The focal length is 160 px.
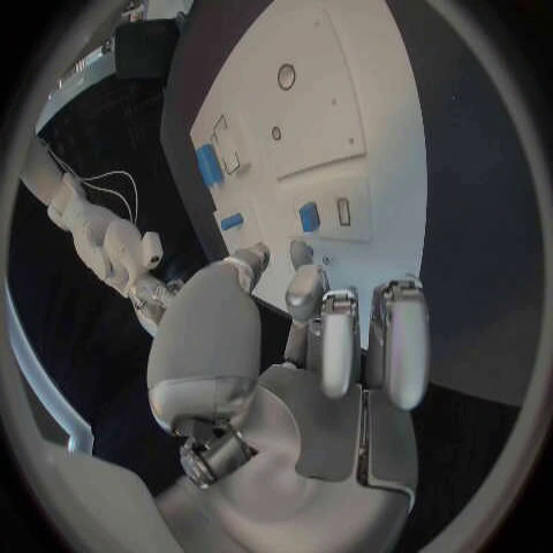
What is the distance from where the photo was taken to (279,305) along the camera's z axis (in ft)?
1.03

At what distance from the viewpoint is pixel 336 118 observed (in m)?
0.11

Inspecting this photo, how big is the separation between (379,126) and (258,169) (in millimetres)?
153

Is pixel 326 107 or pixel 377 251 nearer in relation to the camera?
pixel 326 107

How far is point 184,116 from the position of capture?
0.832 feet

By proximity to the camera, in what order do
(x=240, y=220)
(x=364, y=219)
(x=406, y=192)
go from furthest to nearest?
(x=240, y=220) → (x=364, y=219) → (x=406, y=192)

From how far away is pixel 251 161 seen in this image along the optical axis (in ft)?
0.64

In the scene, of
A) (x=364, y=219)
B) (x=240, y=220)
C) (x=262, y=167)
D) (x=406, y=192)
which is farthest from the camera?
(x=240, y=220)

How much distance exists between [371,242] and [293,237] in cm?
10.1

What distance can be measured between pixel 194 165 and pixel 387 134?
38.1cm

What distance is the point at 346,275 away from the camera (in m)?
0.19

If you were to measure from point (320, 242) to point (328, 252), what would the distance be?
14 mm

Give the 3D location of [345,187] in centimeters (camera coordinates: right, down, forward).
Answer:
(6.5, -7.1, 13.8)

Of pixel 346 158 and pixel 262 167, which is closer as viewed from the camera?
pixel 346 158

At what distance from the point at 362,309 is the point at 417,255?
9.3cm

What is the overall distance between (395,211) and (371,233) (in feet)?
0.10

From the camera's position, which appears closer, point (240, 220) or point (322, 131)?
point (322, 131)

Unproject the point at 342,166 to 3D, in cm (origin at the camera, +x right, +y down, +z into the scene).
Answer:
(6.2, -8.6, 13.1)

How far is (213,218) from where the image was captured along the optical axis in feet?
1.12

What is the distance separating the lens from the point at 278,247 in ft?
0.79

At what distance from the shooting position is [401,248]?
12.7cm

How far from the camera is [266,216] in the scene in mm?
226

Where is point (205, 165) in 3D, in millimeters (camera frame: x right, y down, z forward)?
(-129, -157, 232)
